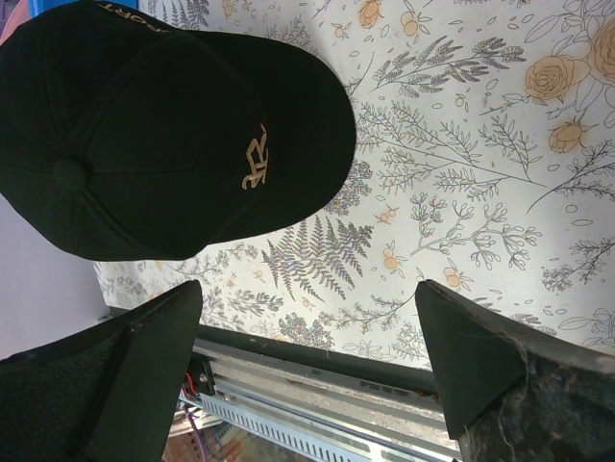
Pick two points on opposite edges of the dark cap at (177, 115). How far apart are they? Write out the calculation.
Actual size ~ 15.0 cm
Endpoints: (177, 29), (177, 259)
Apparent size = 259 - 29 = 230 px
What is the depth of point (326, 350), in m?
0.446
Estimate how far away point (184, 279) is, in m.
0.579
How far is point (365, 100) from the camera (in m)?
0.320
